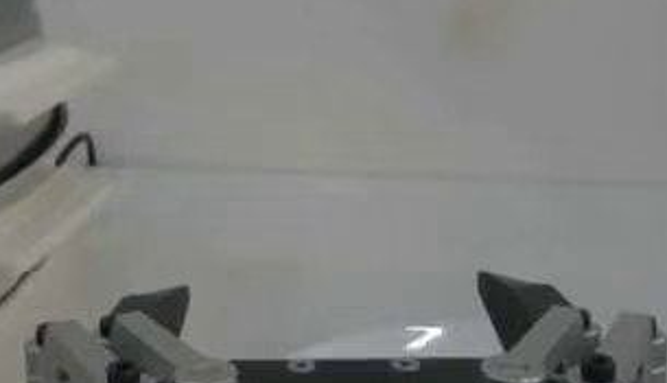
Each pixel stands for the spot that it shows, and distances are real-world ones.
| range pixel (55, 237) to pixel (484, 88) | 401 mm |
| range pixel (254, 82) to pixel (348, 90) | 82 mm |
| range pixel (469, 187) to pixel (464, 88) | 85 mm |
| camera range to pixel (55, 237) | 300 mm |
| pixel (348, 90) observed depth | 616 mm |
| pixel (484, 88) depth | 602 mm |
| range to pixel (475, 119) | 615 mm |
